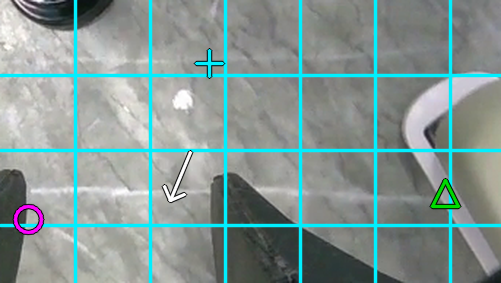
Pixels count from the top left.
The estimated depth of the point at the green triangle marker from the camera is 182 mm.
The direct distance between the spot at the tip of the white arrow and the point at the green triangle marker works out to 77 mm.
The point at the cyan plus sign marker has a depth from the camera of 190 mm.
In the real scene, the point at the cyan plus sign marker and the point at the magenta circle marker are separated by 77 mm, point to point.
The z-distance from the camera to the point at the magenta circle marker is 198 mm.
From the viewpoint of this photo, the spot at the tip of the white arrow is 195 mm away.
